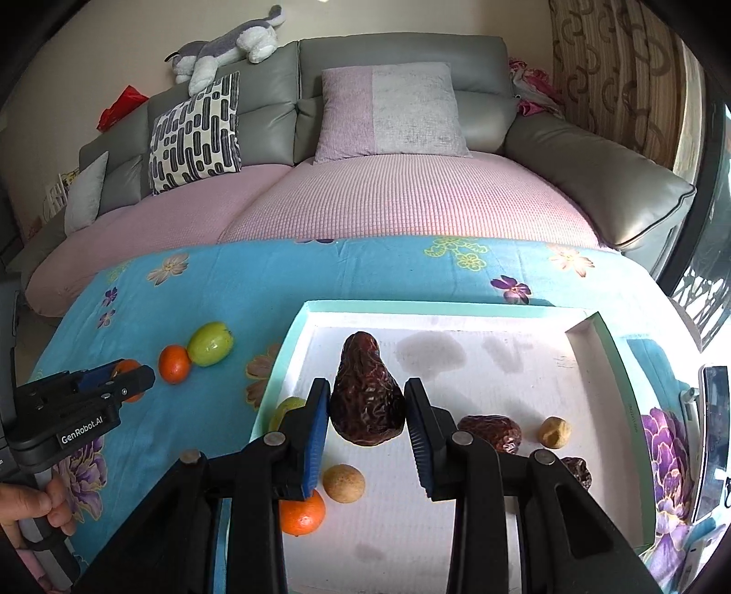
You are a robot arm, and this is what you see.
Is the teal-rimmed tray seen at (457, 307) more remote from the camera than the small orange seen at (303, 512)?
Yes.
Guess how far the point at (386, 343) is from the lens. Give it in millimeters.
246 mm, roughly.
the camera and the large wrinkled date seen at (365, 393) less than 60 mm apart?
No.
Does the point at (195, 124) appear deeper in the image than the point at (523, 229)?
Yes.
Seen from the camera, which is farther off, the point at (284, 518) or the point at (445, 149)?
The point at (445, 149) is deeper.
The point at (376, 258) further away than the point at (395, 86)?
No.
